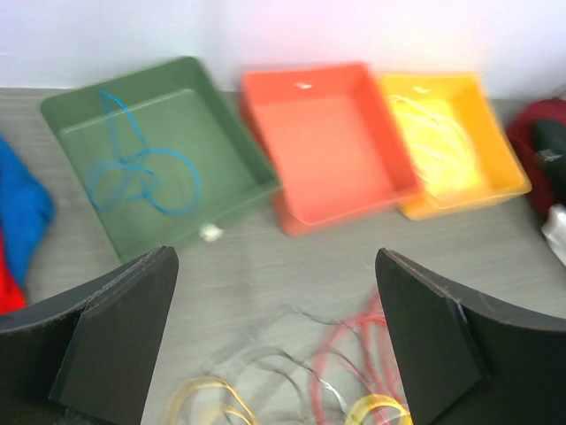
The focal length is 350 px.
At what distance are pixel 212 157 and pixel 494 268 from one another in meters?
0.428

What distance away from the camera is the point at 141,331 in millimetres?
112

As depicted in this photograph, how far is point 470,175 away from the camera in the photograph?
544 mm

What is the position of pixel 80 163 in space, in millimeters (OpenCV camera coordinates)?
(-229, -57, 389)

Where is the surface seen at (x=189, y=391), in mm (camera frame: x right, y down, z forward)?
(-94, 177, 344)

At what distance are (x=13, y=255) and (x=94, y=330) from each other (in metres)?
0.298

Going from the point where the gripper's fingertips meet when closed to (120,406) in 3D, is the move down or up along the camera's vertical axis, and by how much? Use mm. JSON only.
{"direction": "down", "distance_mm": 36}

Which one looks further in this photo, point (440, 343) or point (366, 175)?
point (366, 175)

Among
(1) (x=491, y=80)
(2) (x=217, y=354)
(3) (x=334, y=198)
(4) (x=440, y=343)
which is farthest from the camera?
(1) (x=491, y=80)

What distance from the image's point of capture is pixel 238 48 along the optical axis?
413mm

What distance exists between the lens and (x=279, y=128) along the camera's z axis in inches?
18.83

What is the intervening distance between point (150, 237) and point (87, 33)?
0.728ft

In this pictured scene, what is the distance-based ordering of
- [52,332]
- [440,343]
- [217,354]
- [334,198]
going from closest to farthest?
[52,332] < [440,343] < [217,354] < [334,198]

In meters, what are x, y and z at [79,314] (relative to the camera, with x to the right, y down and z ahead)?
(-0.047, 0.023, 0.078)

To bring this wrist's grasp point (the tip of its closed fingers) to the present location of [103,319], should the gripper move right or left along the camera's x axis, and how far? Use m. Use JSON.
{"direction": "left", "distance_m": 0.043}

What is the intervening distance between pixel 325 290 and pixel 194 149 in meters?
0.237

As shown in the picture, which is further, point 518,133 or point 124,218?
point 518,133

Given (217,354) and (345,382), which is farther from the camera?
(345,382)

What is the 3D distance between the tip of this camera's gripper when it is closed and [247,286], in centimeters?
25.8

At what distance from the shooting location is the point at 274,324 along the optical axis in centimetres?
38.9

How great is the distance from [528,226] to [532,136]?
147mm

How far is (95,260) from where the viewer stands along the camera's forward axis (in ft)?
1.188

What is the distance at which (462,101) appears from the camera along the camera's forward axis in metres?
0.568

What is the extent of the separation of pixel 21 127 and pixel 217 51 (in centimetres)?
23.8

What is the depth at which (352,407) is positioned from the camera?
0.380m

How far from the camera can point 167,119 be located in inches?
17.16

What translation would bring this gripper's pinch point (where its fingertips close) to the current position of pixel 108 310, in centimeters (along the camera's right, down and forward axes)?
(-4.3, 0.7, -5.9)
